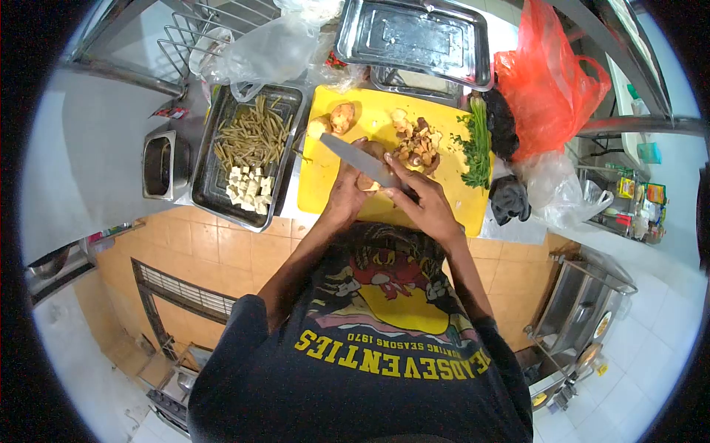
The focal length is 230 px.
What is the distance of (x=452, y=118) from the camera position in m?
0.464

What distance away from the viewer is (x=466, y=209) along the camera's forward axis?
508 millimetres

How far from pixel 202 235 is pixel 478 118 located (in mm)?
1775

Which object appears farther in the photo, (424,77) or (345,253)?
(424,77)

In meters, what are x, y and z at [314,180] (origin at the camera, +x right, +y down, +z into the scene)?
(-0.118, -0.089, 0.488)

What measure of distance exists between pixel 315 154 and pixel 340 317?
35.4 centimetres

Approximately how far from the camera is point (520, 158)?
44.5 centimetres

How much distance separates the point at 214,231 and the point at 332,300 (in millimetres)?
1573

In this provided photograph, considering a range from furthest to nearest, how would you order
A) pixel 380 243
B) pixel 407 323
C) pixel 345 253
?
pixel 380 243, pixel 345 253, pixel 407 323

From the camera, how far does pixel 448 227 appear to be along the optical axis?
340 millimetres

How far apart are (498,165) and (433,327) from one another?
18.04 inches

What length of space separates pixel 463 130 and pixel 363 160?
303mm

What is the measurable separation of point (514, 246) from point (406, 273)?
1.498m

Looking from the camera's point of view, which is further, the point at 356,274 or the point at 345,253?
the point at 345,253

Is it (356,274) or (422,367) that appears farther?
(356,274)

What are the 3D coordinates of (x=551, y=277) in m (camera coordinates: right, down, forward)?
(1.638, 0.509, 1.490)

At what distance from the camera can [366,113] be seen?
45.9 centimetres

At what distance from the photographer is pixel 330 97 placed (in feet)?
1.472

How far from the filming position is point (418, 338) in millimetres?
232

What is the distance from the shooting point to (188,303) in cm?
156.9

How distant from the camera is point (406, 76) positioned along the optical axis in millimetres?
451

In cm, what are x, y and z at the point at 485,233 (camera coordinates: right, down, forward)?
(30.9, 3.2, 54.0)

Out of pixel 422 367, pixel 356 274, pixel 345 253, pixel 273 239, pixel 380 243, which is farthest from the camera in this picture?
pixel 273 239
